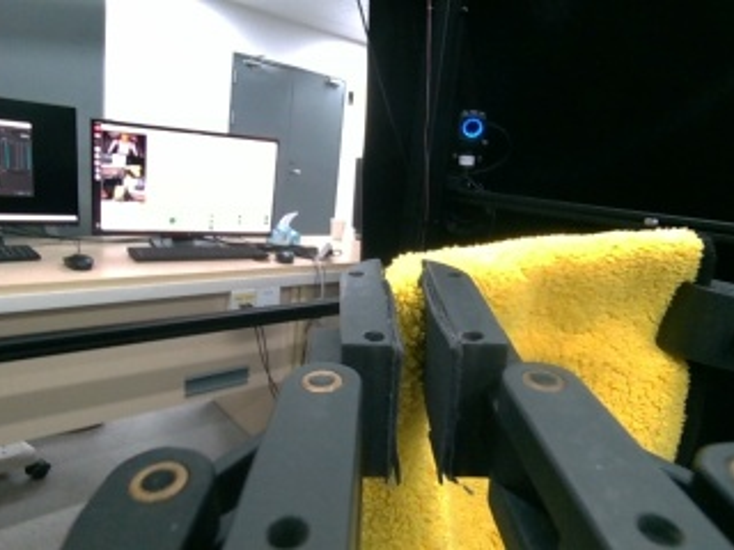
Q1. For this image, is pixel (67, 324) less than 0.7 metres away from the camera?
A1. no

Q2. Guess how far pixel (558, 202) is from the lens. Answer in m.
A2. Pixel (558, 202) sits about 1.254 metres away.

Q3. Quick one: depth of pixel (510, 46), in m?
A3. I'd say 1.363 metres.

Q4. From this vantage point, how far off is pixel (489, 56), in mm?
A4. I'd estimate 1414 millimetres.

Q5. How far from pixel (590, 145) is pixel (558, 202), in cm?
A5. My estimate is 15.5 centimetres.

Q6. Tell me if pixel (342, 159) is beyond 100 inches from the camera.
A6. yes

